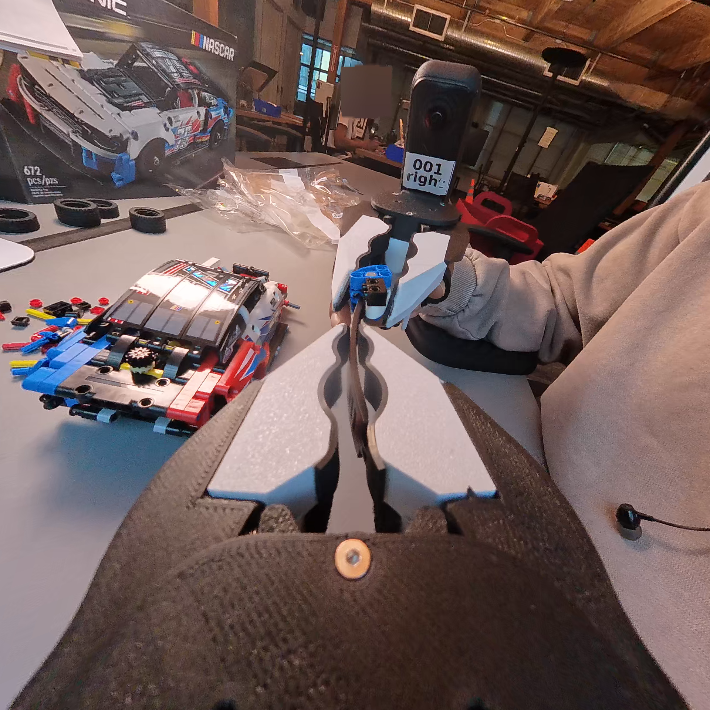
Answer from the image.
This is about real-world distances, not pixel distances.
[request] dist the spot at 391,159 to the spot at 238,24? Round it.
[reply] Around 4.20 m
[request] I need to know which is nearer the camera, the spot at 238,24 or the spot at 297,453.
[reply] The spot at 297,453
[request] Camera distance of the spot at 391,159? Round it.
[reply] Around 2.50 m
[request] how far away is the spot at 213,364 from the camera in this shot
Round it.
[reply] Around 0.20 m
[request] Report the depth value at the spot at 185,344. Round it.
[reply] Around 0.20 m
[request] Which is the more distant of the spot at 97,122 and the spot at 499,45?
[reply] The spot at 499,45
